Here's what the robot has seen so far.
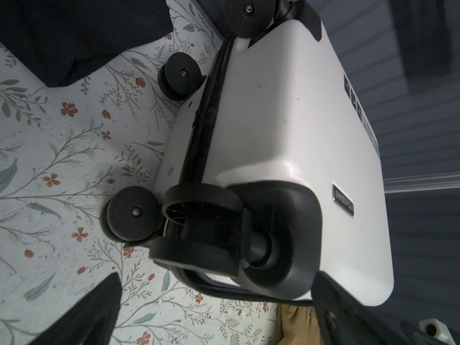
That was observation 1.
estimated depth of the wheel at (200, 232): 12.3cm
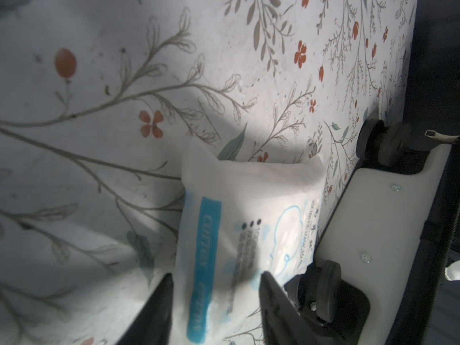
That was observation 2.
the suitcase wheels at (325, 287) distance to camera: 20.0cm
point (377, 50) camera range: 26.4cm
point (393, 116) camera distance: 42.8cm
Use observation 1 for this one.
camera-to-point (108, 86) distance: 25.0cm
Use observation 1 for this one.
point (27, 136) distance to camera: 18.4cm
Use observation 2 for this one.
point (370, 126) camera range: 28.8cm
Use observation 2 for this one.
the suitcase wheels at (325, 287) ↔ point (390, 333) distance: 6.9cm
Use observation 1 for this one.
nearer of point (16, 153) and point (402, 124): Point (16, 153)
